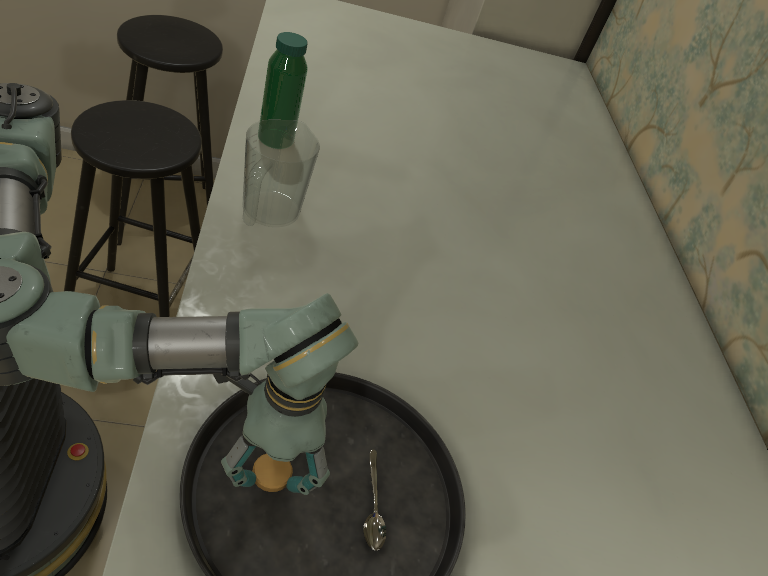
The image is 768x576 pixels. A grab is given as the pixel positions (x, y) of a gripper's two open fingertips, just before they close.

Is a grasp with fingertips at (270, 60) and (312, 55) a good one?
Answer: Yes

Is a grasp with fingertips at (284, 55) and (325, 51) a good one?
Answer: No

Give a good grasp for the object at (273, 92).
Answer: [[269, 52], [310, 61]]

